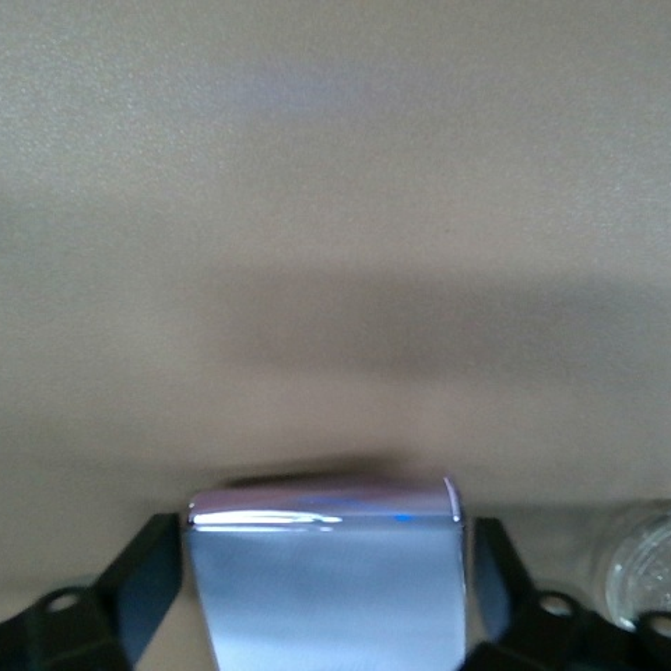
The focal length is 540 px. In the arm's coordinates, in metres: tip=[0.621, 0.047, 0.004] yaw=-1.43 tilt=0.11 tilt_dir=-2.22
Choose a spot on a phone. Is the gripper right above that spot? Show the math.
Phone: at (323, 573)
Going straight down, the gripper lands at: (332, 534)
Error right in the image ≈ -0.003 m
Error up in the image ≈ 0.002 m
Image right, in the arm's axes = (cos(yaw), sin(yaw)) = (cos(-1.43), sin(-1.43)) = (0.140, -0.990)
Image up, in the arm's axes = (-sin(yaw), cos(yaw)) = (0.990, 0.140)
Move = error right × image right + error up × image up = -0.003 × (0.140, -0.990) + 0.002 × (0.990, 0.140) = (0.002, 0.003) m
New position = tip + move = (0.621, 0.047) + (0.002, 0.003) = (0.623, 0.050) m
Length of the move = √(0.002² + 0.003²) = 0.004 m
Lined up (within 0.02 m)? 0.004 < 0.02, so yes
